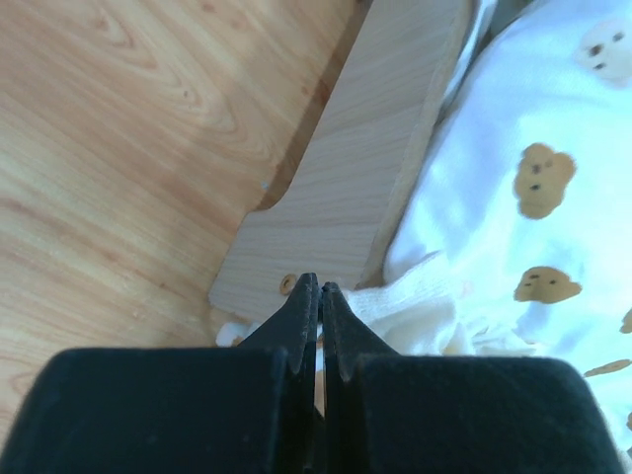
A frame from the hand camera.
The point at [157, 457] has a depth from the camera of 1 inch.
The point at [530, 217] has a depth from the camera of 8 inches.
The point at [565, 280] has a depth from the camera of 9 inches.
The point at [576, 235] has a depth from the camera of 8 inches.
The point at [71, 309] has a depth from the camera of 9 inches.
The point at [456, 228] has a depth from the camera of 7 inches.
